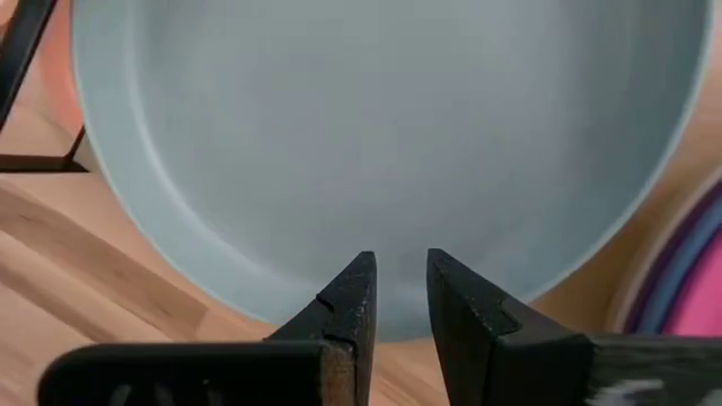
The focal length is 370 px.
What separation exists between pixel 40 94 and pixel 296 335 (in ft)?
1.257

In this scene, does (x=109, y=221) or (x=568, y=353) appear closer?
(x=568, y=353)

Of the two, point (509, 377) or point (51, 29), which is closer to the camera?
point (509, 377)

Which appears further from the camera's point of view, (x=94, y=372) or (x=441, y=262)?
(x=441, y=262)

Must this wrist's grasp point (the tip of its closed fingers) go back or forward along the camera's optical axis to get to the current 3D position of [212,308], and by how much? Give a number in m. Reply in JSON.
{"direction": "forward", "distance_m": 0.201}

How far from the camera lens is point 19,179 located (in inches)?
12.52

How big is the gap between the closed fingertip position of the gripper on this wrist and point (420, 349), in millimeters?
213

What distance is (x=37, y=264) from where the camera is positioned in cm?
32.3

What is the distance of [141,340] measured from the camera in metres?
0.320

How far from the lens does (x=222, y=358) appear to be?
35 millimetres

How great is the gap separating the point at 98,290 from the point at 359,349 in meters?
0.353

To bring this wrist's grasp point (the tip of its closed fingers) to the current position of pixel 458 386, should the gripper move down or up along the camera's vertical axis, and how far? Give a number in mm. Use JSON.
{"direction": "down", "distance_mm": 21}

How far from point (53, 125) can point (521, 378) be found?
40.0 centimetres

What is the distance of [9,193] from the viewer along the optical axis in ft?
1.049

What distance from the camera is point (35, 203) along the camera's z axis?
0.318 m

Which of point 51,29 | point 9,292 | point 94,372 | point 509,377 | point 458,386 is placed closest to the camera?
point 94,372

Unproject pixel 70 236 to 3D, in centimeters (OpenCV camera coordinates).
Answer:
(-26.1, 2.9, 31.8)

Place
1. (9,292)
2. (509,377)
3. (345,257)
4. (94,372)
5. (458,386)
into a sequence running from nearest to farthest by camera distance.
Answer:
(94,372) < (509,377) < (458,386) < (345,257) < (9,292)

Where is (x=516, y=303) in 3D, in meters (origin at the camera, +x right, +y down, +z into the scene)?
(0.029, 0.020, 0.071)

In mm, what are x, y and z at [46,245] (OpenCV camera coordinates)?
(-285, 37, 321)

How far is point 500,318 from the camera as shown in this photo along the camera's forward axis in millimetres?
65

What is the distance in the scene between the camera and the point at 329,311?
6.8 cm

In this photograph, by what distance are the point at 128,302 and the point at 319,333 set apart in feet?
1.095

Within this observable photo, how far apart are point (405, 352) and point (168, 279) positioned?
0.688ft

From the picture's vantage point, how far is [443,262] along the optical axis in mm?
95

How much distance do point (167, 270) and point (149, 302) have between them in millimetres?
35

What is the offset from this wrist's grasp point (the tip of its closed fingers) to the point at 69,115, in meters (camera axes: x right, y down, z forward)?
(-0.263, -0.093, 0.196)
